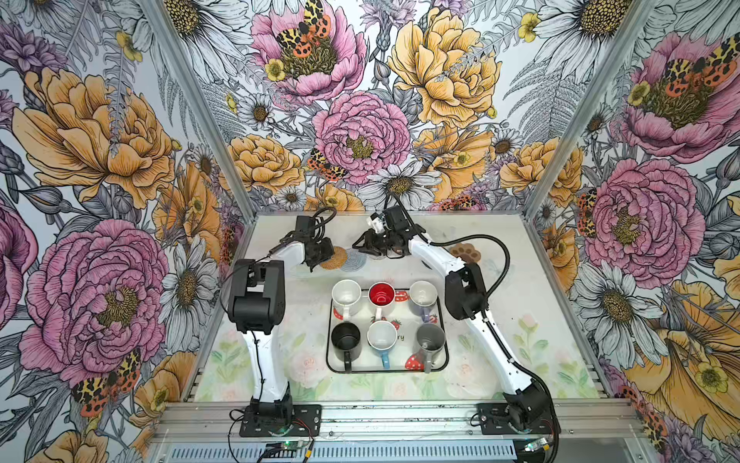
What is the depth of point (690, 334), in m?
0.635
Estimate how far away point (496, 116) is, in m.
0.970
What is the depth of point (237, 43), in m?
0.813
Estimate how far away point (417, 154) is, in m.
1.078
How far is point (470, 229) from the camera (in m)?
1.220
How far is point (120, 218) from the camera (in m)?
0.646
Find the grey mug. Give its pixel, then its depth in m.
(430, 339), 0.860 m
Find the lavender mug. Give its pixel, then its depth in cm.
(425, 293), 93.4 cm
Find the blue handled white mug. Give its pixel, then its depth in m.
(382, 335), 0.859 m
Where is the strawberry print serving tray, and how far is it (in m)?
(399, 340), 0.892 m
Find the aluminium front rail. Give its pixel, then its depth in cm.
(173, 422), 76.7 cm
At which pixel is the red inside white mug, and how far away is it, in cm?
(381, 295), 96.5 cm
